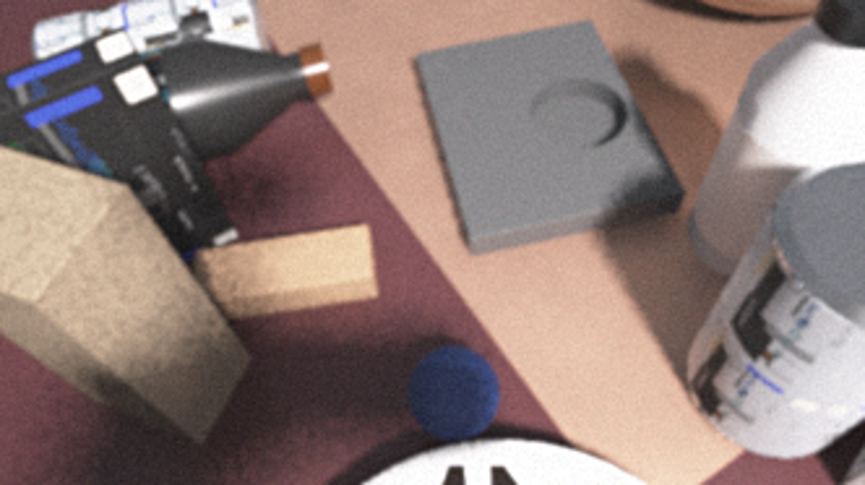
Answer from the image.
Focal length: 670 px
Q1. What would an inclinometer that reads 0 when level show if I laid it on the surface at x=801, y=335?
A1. approximately 90°

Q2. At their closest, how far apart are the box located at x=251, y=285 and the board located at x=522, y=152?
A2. approximately 4.9 cm

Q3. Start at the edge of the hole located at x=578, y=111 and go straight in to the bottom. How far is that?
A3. approximately 1.5 cm

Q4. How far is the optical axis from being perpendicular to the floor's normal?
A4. approximately 57°

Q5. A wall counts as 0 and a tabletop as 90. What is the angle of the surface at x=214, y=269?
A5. approximately 90°

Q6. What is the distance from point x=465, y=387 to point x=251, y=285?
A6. approximately 12.1 cm

